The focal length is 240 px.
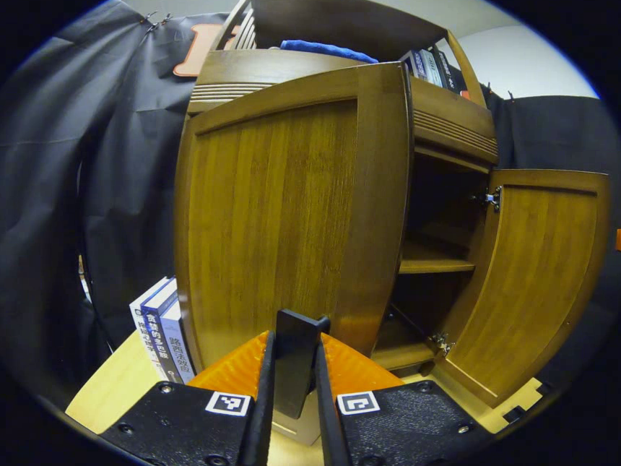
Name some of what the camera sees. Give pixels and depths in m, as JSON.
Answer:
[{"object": "dark handle", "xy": [295, 360], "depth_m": 0.120}]

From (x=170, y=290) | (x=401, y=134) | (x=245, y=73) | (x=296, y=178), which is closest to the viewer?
(x=401, y=134)

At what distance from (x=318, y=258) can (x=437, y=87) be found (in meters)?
0.397

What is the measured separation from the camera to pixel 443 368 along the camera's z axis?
0.374 m

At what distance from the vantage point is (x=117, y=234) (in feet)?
1.515

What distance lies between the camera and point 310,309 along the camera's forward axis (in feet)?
0.505

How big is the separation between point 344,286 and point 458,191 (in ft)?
1.457

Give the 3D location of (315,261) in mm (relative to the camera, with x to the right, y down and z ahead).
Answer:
(3, 22, 153)

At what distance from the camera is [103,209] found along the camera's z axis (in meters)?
0.416

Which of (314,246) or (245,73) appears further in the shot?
(245,73)

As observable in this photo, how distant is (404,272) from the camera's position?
1.123ft

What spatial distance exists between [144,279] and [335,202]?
0.688 meters

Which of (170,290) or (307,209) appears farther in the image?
(170,290)

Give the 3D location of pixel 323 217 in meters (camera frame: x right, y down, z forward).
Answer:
(0.008, -0.012, 0.147)

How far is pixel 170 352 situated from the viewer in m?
0.310

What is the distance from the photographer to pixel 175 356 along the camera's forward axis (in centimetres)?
31.3

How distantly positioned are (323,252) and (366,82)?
128mm

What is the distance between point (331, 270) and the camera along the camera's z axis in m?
0.147
